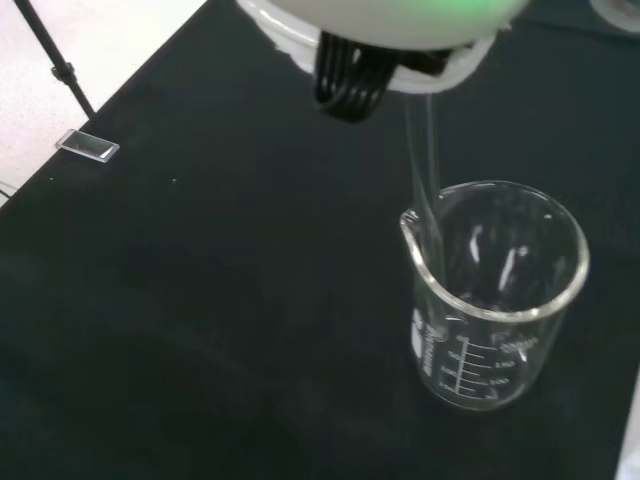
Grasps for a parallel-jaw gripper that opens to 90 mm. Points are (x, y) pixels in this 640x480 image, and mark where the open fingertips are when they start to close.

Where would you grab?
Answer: [[379, 261], [591, 307]]

